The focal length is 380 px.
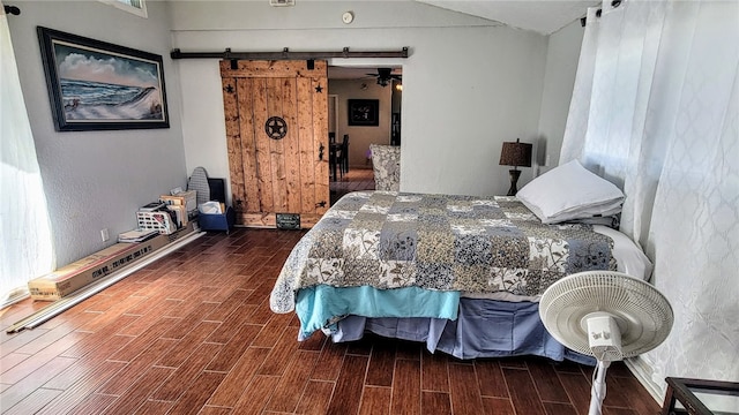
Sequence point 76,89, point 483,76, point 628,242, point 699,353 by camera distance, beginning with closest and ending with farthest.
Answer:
point 699,353 < point 628,242 < point 76,89 < point 483,76

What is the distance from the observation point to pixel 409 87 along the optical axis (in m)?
4.25

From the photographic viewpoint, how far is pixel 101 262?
319cm

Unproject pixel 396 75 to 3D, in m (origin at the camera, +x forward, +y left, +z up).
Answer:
(7.04, -0.51, 2.47)

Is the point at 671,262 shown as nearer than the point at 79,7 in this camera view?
Yes

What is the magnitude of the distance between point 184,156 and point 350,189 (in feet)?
9.51

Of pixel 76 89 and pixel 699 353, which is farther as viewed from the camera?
pixel 76 89

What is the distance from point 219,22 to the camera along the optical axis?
431cm

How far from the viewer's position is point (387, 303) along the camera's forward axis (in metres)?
2.13

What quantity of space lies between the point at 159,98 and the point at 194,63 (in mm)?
608

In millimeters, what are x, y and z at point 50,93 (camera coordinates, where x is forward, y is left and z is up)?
(2949, 2497, 889)

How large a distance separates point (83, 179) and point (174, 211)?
0.97 metres

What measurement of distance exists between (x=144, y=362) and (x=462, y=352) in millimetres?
1785

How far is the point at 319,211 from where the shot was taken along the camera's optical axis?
185 inches

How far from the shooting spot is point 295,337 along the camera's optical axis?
2369mm

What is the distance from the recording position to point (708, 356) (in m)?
1.52

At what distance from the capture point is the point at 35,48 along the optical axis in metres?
2.84

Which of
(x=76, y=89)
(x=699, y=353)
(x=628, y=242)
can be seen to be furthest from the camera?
(x=76, y=89)

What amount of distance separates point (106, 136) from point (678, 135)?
4248 millimetres

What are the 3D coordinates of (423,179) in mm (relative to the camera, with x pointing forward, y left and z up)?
(4469, -636, 335)

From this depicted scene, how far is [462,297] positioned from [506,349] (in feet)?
1.30

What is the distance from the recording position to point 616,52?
2438 millimetres
